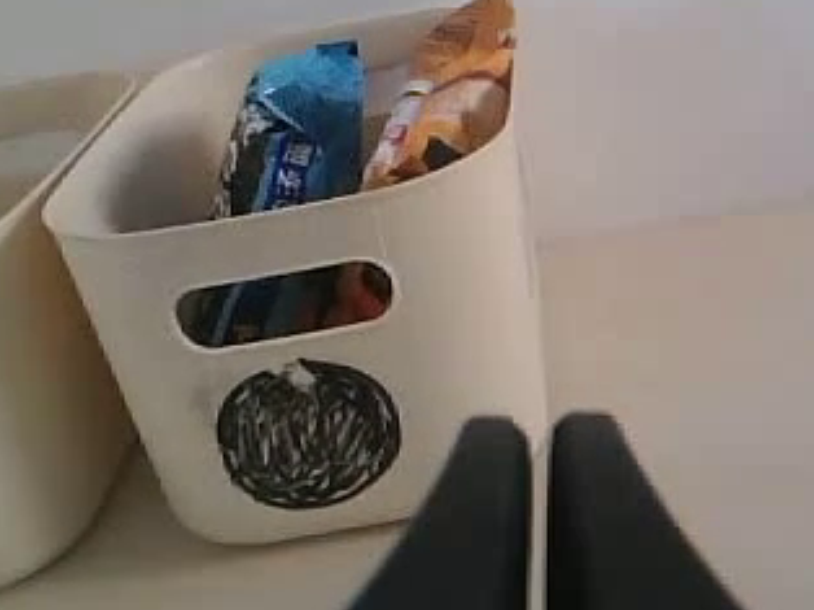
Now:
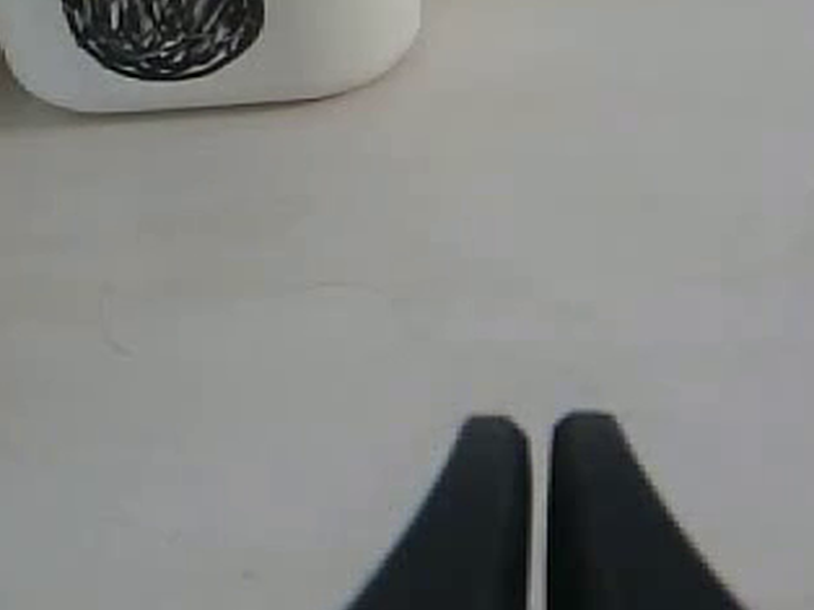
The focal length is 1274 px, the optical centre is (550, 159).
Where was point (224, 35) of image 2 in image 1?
[365, 458]
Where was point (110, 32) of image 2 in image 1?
[261, 467]
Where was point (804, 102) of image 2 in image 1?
out of view
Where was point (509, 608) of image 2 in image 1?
on the gripper
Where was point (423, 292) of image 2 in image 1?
out of view
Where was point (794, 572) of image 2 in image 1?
out of view
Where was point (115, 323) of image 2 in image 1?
out of view
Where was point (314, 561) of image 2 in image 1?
out of view
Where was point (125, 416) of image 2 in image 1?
out of view
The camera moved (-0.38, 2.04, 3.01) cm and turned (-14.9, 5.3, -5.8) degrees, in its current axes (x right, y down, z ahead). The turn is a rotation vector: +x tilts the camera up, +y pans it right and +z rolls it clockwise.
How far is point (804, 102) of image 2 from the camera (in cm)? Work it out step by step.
Match in image 1: out of view, so can't triangulate
Estimated depth ≈ 46.8 cm
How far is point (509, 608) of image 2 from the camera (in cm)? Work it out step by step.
Match in image 1: it moves with the camera, so can't triangulate
Estimated depth ≈ 8.4 cm
